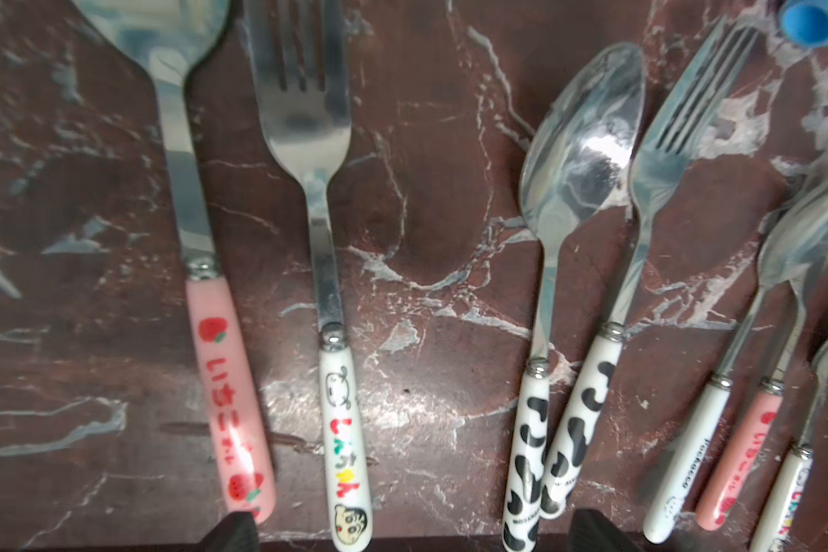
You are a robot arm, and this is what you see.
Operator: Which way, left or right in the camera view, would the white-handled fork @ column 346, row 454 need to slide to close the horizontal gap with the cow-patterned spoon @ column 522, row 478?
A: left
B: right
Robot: B
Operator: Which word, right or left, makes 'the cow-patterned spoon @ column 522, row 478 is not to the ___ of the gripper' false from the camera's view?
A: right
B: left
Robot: A
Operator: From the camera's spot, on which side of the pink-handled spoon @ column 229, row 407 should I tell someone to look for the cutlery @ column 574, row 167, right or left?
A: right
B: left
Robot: A
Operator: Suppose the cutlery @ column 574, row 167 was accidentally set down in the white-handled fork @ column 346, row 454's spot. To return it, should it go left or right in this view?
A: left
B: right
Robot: B
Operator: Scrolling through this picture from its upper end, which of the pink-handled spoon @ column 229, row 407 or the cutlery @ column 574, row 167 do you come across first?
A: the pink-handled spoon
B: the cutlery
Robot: B
